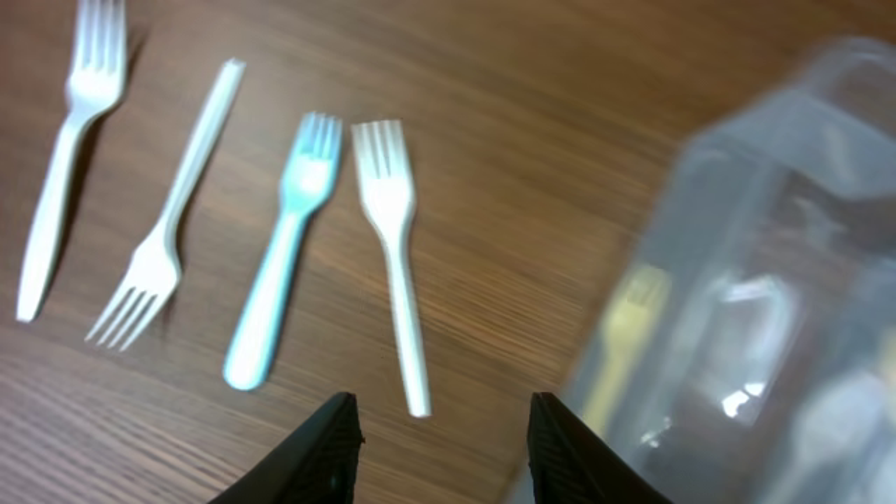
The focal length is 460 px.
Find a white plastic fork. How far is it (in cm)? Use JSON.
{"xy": [381, 154], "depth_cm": 26.3}
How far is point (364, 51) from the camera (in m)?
0.264
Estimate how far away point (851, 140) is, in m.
0.284
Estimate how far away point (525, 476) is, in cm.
26.9
